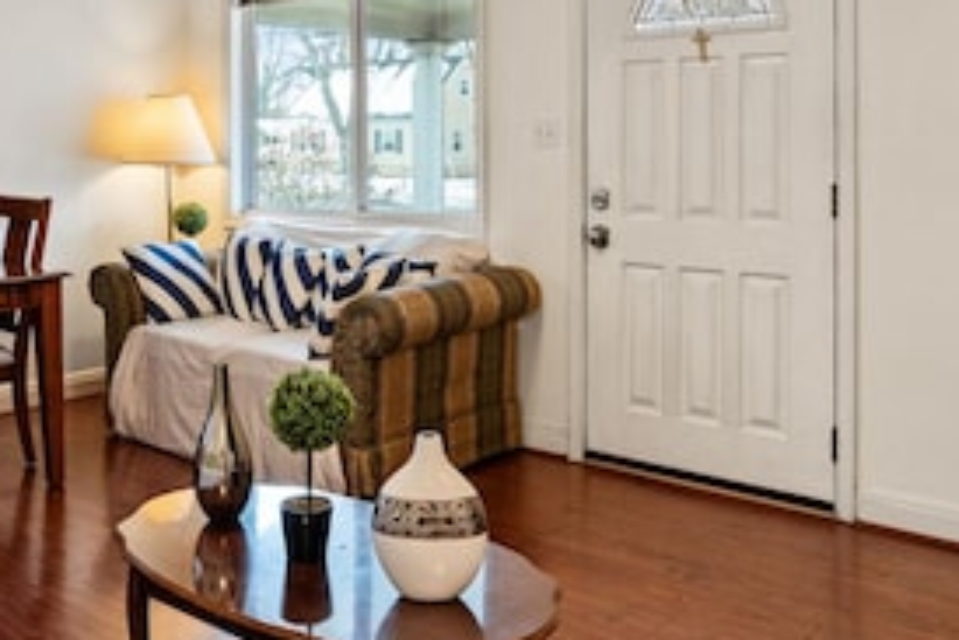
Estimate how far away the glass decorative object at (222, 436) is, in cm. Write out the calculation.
Endpoints: (224, 365), (222, 529)
Physical span ≈ 33.5 cm
Span in pixels = √((224 - 222)² + (529 - 365)²) = 164 px
Focal length ≈ 1090 px
Depth = focal length × physical span / span in pixels = 1090 × 33.5 / 164 = 222.7 cm
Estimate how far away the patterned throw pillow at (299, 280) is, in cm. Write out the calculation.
Endpoints: (293, 242), (294, 330)
Physical span ≈ 35.2 cm
Span in pixels = √((294 - 293)² + (330 - 242)²) = 88 px
Depth = focal length × physical span / span in pixels = 1090 × 35.2 / 88 = 436.0 cm
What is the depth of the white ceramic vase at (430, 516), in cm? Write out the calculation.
Endpoints: (430, 429), (430, 603)
Physical span ≈ 30.7 cm
Span in pixels = 603 - 429 = 174 px
Depth = focal length × physical span / span in pixels = 1090 × 30.7 / 174 = 192.3 cm
